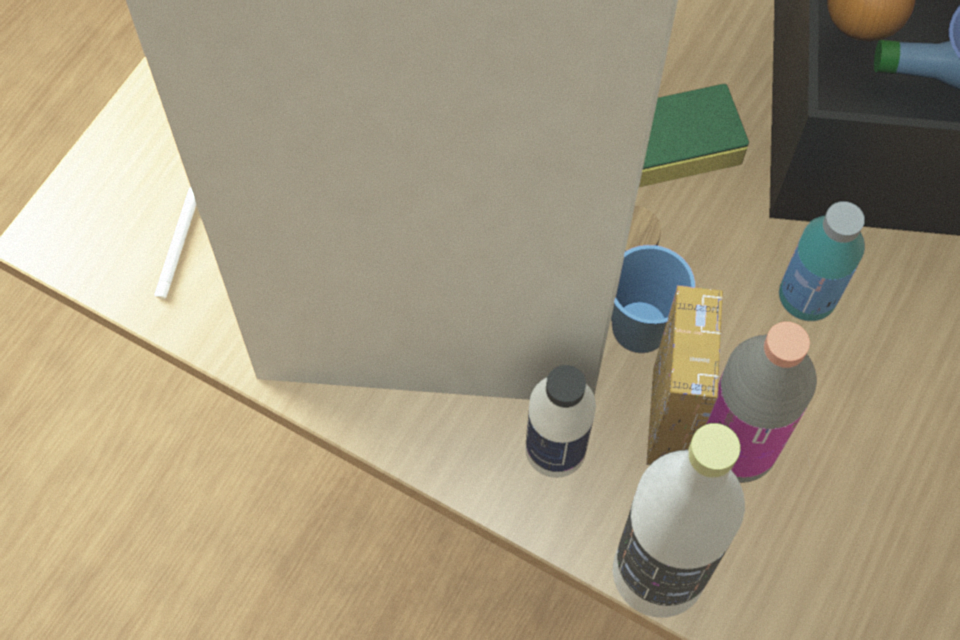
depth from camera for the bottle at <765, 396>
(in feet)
3.5
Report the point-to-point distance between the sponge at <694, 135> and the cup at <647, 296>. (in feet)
0.5
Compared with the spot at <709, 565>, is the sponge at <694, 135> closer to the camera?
no
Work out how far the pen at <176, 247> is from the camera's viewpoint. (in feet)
4.3
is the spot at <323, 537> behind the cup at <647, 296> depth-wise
yes
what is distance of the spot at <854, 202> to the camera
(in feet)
4.2
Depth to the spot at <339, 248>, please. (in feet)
3.4
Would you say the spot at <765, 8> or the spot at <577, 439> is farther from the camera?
spot at <765, 8>
